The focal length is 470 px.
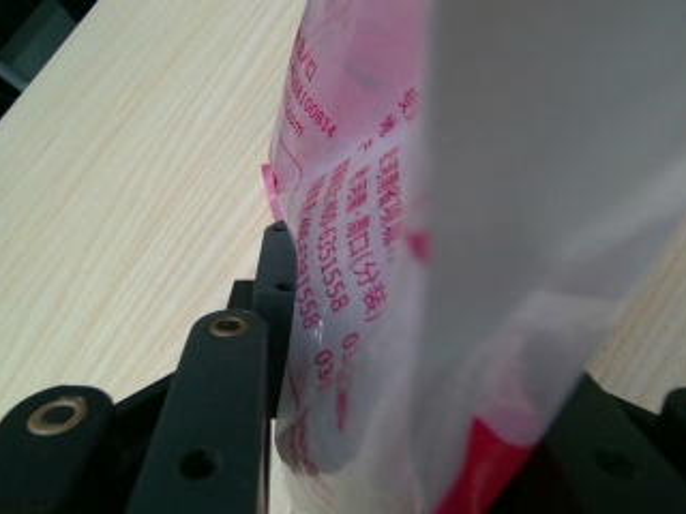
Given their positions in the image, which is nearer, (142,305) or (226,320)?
(226,320)

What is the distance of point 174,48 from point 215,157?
0.383 ft

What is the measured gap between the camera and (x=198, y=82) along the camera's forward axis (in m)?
0.253

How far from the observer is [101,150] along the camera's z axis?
0.268m

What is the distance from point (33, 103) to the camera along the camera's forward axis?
353 mm

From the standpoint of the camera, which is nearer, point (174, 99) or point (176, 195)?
point (176, 195)

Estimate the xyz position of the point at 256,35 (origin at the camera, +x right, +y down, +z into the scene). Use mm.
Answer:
(-47, -119, 247)

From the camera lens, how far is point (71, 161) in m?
0.280

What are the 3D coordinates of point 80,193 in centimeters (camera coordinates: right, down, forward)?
(-15.2, -3.7, 25.9)

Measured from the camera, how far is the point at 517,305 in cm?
6.1

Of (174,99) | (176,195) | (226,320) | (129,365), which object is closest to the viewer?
(226,320)

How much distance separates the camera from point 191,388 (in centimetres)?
6.1

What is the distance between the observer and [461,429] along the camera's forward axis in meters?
0.063

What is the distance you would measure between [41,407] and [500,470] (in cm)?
6.0

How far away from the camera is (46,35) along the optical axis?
1.314 metres

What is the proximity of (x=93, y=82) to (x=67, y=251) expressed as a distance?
0.484 feet

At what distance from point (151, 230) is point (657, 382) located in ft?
0.649
